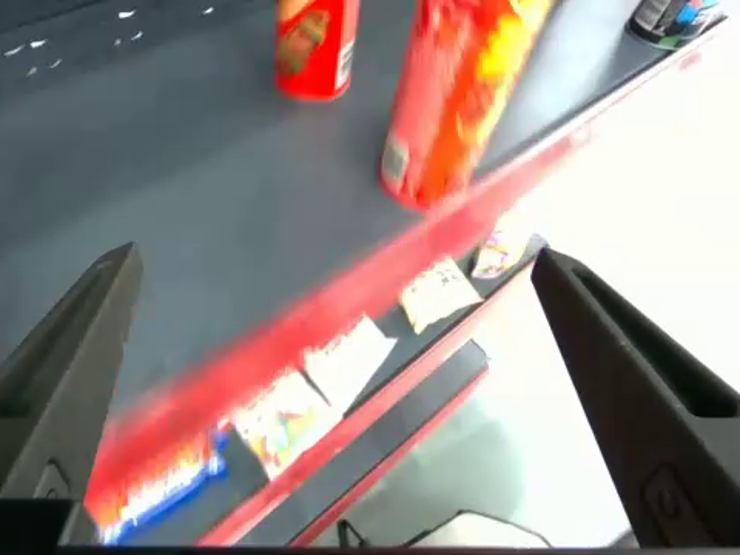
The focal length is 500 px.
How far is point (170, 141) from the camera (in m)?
0.380
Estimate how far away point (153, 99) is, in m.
0.409
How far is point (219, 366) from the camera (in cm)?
27.6
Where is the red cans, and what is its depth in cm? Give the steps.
Location: (466, 93)
Edges: (405, 70), (500, 113)
Apparent span = sqrt((500 - 405)^2 + (113 - 70)^2) = 104 px
True span ≈ 6.4 cm
Distance = focal length * true span / apparent span = 500 * 6.4 / 104 = 30.8 cm
